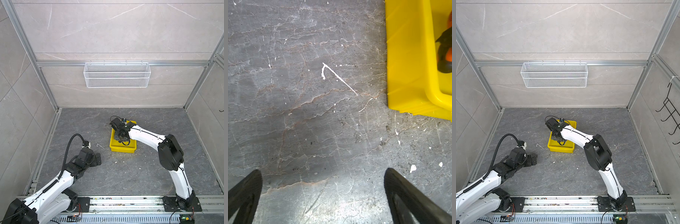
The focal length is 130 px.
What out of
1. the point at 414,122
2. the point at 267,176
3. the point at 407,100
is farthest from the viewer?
the point at 414,122

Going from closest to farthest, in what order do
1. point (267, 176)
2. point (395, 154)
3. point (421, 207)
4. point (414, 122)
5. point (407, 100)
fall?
point (421, 207), point (267, 176), point (407, 100), point (395, 154), point (414, 122)

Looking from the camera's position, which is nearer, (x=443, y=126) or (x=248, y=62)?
(x=248, y=62)

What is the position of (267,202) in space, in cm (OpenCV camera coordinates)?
(-8.1, 9.3, 13.1)

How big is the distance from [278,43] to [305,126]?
0.394ft

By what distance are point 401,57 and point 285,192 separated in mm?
223

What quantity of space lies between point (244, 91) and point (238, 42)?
66 mm

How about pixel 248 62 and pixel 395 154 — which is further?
pixel 395 154

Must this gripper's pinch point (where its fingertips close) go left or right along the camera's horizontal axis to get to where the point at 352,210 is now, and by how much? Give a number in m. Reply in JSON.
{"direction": "right", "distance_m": 0.028}

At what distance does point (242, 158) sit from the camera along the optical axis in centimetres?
13.0

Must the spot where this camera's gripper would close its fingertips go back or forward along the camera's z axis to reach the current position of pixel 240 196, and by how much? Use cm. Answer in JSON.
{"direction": "back", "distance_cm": 2.8}

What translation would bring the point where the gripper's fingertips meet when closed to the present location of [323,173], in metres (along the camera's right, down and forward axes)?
(-0.007, 0.023, 0.062)

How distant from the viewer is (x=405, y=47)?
183 mm

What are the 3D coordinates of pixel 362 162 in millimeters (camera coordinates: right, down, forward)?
(28, 63, 175)

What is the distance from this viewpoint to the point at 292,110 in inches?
6.25

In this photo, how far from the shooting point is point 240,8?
0.16 meters

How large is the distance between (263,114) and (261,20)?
0.13m

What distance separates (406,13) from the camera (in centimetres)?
18.8

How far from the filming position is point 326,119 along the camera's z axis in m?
0.17

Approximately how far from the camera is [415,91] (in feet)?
0.53

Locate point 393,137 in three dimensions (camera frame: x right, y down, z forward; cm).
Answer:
(7.8, 3.6, 19.9)

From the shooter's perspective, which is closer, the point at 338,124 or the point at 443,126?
the point at 338,124

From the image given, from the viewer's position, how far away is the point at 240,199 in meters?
0.07

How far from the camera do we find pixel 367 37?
8.80 inches

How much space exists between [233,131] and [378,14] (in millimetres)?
297

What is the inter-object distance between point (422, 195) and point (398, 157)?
0.13 m

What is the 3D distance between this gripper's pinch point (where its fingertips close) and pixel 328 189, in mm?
72
